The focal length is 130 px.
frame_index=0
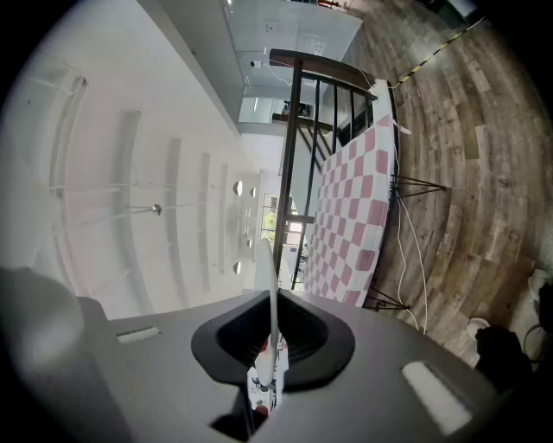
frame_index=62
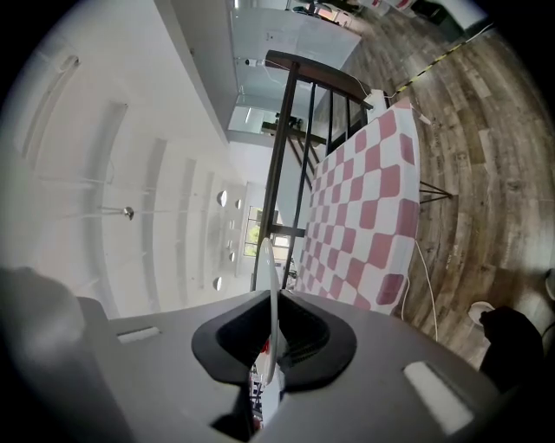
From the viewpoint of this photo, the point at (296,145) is 91 in away.
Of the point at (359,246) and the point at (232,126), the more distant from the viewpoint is the point at (232,126).
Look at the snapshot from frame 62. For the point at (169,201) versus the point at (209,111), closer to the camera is the point at (209,111).
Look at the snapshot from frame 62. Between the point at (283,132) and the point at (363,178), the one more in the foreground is the point at (363,178).
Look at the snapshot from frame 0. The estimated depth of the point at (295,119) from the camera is 36 in.
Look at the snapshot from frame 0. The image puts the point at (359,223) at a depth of 17 in.
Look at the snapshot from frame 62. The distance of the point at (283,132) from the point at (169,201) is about 146 in.
